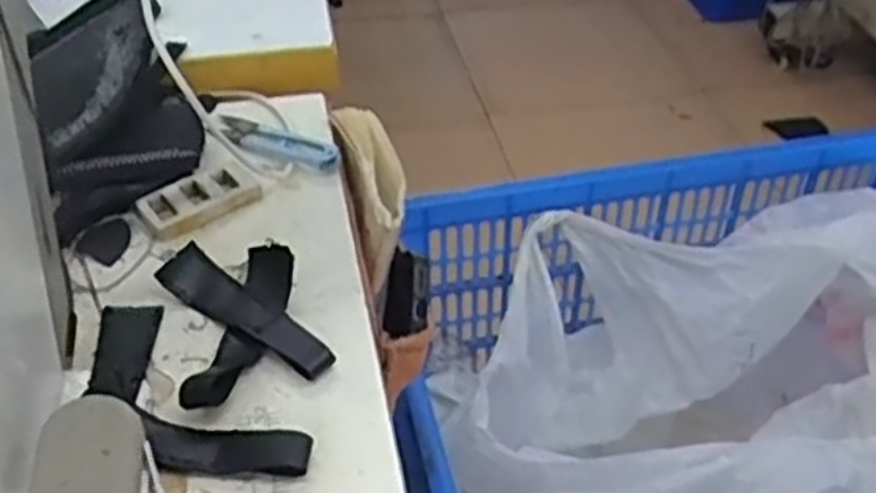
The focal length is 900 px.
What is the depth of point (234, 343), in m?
0.449
